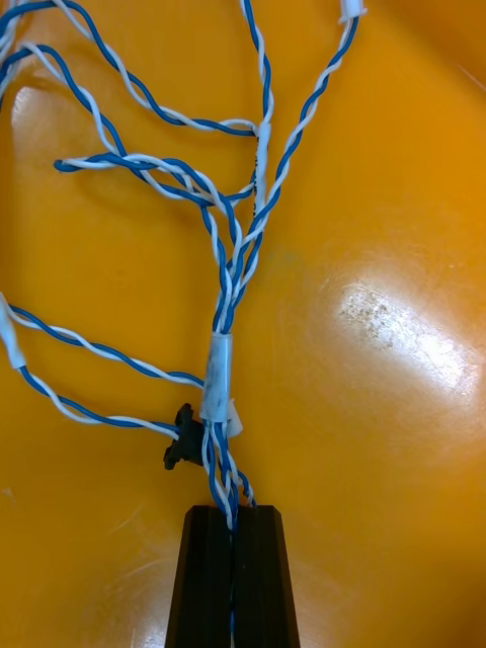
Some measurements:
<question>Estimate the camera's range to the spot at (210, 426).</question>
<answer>approx. 9.3 centimeters</answer>
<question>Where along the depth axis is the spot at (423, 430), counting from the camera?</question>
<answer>approx. 11.1 centimeters</answer>
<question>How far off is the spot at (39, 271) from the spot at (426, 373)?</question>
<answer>approx. 10.0 centimeters</answer>
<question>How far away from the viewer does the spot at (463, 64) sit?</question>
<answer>approx. 9.4 centimeters</answer>
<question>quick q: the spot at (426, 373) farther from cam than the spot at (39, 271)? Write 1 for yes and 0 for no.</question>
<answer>1</answer>
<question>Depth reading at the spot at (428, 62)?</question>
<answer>approx. 9.4 centimeters</answer>
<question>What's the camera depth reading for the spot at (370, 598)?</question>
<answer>approx. 11.6 centimeters</answer>
